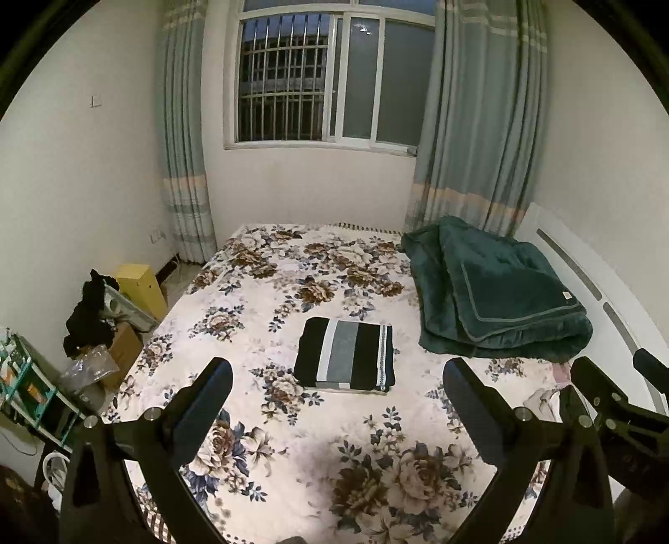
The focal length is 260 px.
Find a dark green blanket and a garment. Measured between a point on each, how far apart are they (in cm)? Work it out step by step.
Dark green blanket: pixel (491, 293), depth ≈ 73.7 cm
Garment: pixel (340, 355), depth ≈ 73.4 cm
Gap in the image plane ≈ 53.5 cm
Depth gap = 73.7 - 73.4 = 0.3 cm
Total distance = sqrt(gap in the image plane^2 + depth gap^2) = sqrt(53.5^2 + 0.3^2) = 53.5 cm
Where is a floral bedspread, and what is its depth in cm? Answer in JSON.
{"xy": [289, 460], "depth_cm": 52.3}
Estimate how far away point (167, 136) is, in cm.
127.5
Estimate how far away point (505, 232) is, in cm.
143.5
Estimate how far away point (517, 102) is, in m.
0.932
